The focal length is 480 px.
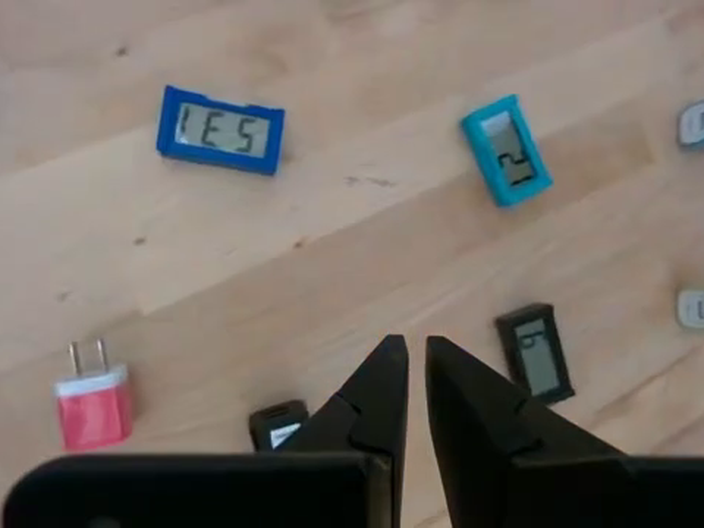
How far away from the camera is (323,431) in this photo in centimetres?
6.4

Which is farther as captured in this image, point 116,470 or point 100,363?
point 100,363

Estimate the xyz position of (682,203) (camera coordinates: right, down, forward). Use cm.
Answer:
(24.0, -4.4, 33.3)

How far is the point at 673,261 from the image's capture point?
1.088ft

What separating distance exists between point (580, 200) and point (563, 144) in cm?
3.9

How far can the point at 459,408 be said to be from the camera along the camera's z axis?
77mm

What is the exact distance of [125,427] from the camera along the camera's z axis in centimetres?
23.6

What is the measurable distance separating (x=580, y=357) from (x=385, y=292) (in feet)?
0.48

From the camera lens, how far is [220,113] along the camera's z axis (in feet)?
0.83

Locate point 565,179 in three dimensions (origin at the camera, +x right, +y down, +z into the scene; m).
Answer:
(0.143, -0.056, 0.312)

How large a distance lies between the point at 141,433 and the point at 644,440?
33.1cm

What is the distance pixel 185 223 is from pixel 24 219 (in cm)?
7.7

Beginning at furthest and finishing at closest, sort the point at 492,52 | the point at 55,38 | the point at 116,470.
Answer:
the point at 492,52, the point at 55,38, the point at 116,470

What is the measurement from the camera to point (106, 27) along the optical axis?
253 mm

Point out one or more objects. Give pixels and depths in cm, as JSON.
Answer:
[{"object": "blue clock", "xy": [222, 129], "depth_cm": 25.3}]

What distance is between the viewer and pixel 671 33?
33.0 centimetres

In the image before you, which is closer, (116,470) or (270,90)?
(116,470)

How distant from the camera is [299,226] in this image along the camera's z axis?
0.27 metres
